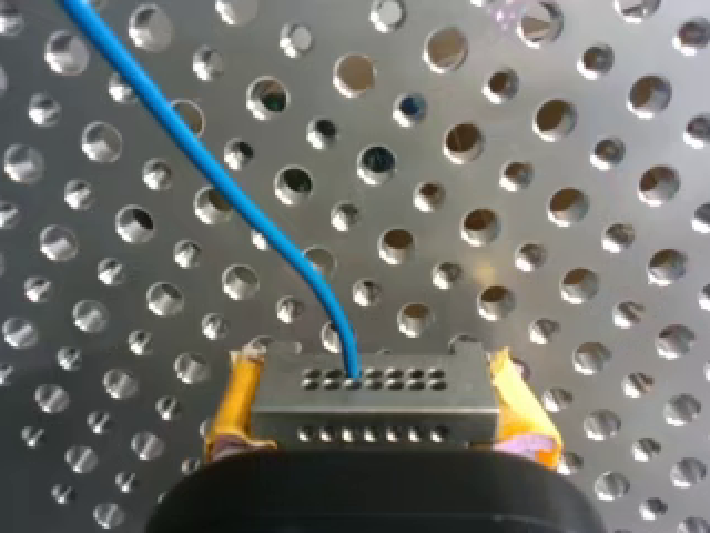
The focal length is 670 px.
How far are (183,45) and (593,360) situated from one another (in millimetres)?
124

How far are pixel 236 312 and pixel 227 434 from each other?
0.061 m

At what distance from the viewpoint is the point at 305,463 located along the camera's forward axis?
8.2 centimetres

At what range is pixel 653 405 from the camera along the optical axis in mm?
171

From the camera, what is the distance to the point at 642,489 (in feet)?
0.592

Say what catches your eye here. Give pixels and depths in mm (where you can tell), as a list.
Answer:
- thin blue cable (207, 167)
- perforated metal table (642, 200): 153 mm

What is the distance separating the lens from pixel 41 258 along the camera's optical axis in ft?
0.546

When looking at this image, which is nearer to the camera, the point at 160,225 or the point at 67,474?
the point at 160,225

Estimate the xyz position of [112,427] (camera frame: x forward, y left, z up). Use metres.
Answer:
(0.183, 0.067, -0.044)

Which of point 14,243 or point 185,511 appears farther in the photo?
point 14,243

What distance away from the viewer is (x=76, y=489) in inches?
7.52

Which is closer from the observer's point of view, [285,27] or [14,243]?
[285,27]

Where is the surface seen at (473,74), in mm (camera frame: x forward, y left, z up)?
(146, -26, 41)

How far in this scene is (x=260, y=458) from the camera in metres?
0.083

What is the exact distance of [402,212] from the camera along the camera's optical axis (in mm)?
157

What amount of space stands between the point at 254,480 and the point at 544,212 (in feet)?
0.333

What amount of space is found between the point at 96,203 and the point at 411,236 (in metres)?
0.076

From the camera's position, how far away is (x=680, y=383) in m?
0.169
